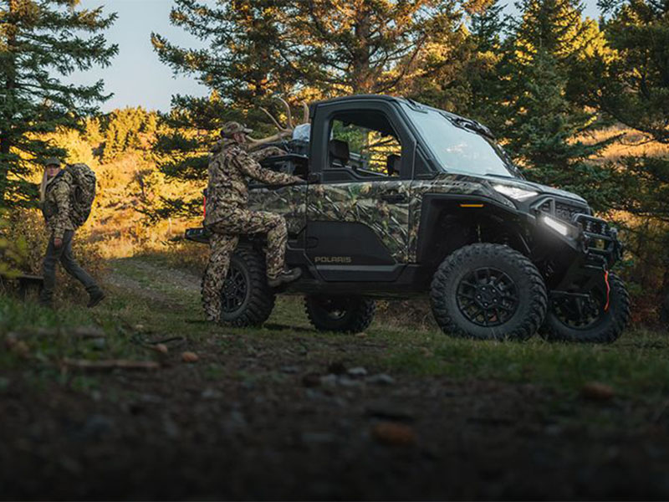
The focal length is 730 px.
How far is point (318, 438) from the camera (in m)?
2.776
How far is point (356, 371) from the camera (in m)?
4.539
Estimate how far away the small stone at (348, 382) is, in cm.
417.6
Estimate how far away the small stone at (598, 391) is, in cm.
353.9
